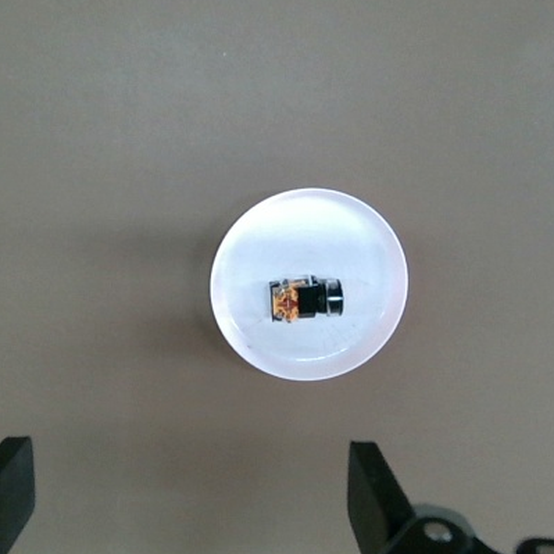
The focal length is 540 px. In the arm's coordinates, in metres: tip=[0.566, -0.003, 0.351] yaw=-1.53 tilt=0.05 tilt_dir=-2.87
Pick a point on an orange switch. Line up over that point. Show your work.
Orange switch: at (304, 299)
Spot straight below the gripper: (212, 260)
Gap right in the picture ≈ 0.085 m
Gap up in the picture ≈ -0.031 m
Picture right, in the arm's axes = (cos(yaw), sin(yaw)) = (cos(-1.53), sin(-1.53)) = (0.041, -0.999)
Picture up, in the arm's axes = (-sin(yaw), cos(yaw)) = (0.999, 0.041)
Move = gap right × picture right + gap up × picture up = 0.085 × (0.041, -0.999) + (-0.031) × (0.999, 0.041) = (-0.027, -0.086) m
Goal = tip + move = (0.566, -0.003) + (-0.027, -0.086) = (0.539, -0.089) m
Length of the move = √((-0.027)² + (-0.086)²) = 0.090 m
Lined up already (within 0.02 m)? 0.090 ≥ 0.02, so no
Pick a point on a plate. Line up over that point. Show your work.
Plate: at (310, 222)
Spot straight below the gripper: (212, 260)
Gap right in the picture ≈ 0.093 m
Gap up in the picture ≈ 0.036 m
Picture right, in the arm's axes = (cos(yaw), sin(yaw)) = (cos(-1.53), sin(-1.53)) = (0.041, -0.999)
Picture up, in the arm's axes = (-sin(yaw), cos(yaw)) = (0.999, 0.041)
Move = gap right × picture right + gap up × picture up = 0.093 × (0.041, -0.999) + 0.036 × (0.999, 0.041) = (0.040, -0.091) m
Goal = tip + move = (0.566, -0.003) + (0.040, -0.091) = (0.606, -0.094) m
Length of the move = √(0.040² + (-0.091)²) = 0.099 m
Lined up already (within 0.02 m)? 0.099 ≥ 0.02, so no
